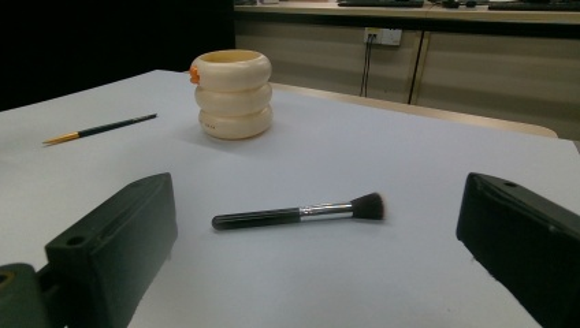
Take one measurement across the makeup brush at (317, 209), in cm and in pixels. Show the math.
True span ≈ 14.5 cm
Opposite edges: (214, 216), (384, 205)
Span in pixels = √((384 - 214)² + (216 - 205)²) = 170 px
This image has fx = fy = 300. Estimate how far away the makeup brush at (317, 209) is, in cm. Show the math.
Depth = focal length × true span / span in pixels = 300 × 14.5 / 170 = 25.6 cm
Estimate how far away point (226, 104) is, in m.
0.360
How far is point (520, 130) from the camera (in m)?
0.451
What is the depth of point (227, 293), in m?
0.199
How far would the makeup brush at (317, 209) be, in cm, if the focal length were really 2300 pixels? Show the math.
Depth = focal length × true span / span in pixels = 2300 × 14.5 / 170 = 196.2 cm
